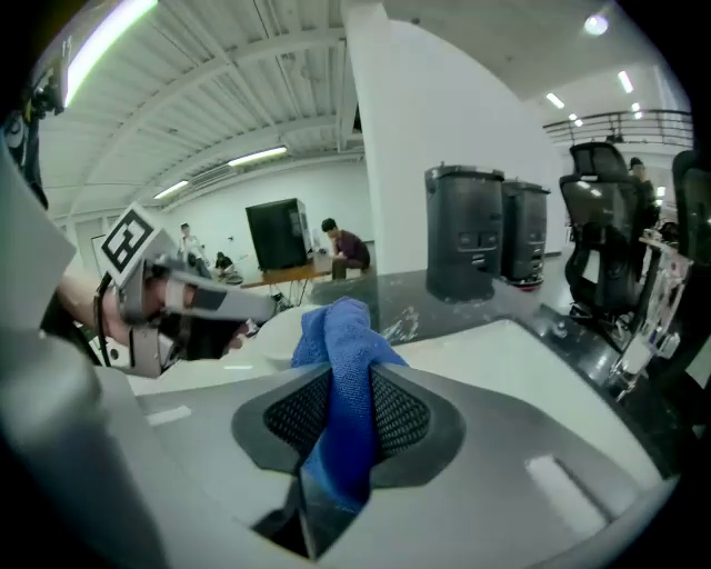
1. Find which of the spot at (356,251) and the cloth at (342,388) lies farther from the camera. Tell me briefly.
Looks like the spot at (356,251).
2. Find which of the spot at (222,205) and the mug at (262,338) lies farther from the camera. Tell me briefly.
Looks like the spot at (222,205).
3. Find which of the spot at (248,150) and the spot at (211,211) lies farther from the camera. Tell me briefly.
Looks like the spot at (211,211).
